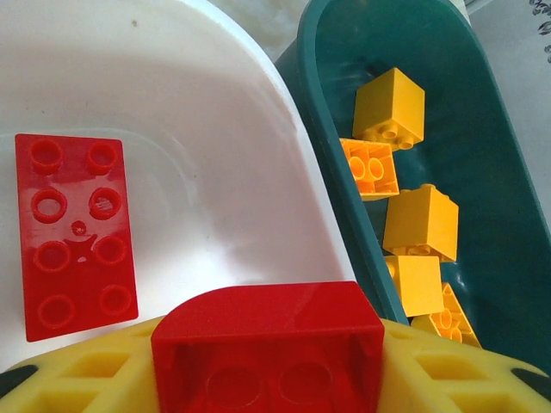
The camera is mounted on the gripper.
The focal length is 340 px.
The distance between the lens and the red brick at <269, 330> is 68 millimetres.
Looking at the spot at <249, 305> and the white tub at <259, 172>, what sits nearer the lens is the spot at <249, 305>.
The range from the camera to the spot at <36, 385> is 57 millimetres.
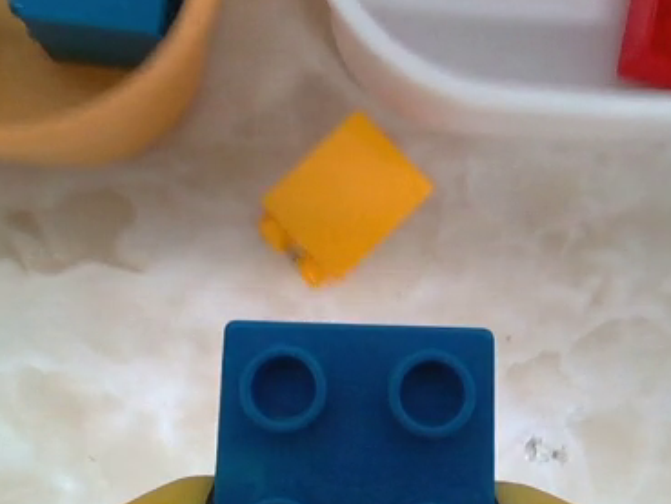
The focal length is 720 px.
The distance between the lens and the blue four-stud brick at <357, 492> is 78 millimetres.
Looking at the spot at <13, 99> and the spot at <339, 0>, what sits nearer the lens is the spot at <339, 0>.
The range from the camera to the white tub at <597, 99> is 170 millimetres.
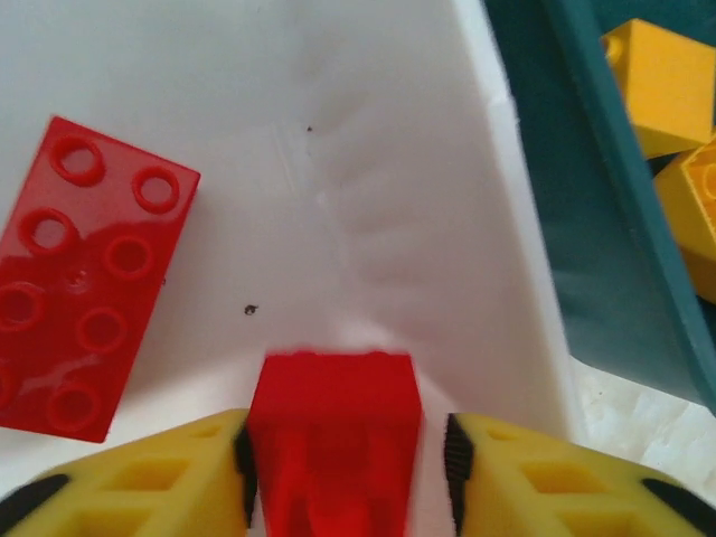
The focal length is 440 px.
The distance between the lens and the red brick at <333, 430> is 79 millimetres.
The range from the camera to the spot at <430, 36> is 94 millimetres.
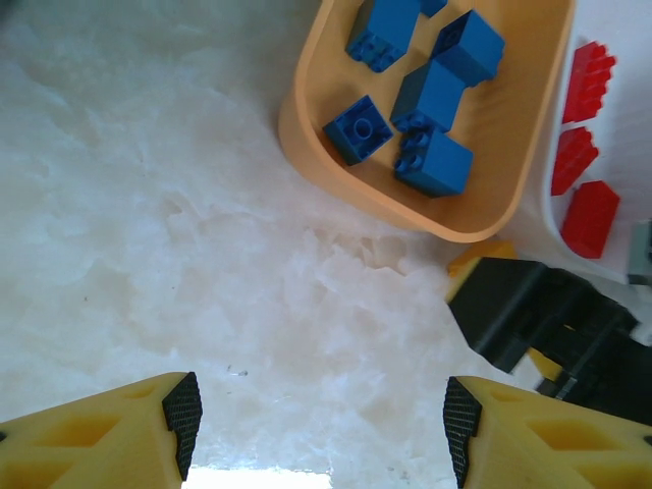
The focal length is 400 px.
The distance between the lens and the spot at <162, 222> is 231 millimetres.
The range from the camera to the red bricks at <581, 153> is 348 millimetres.
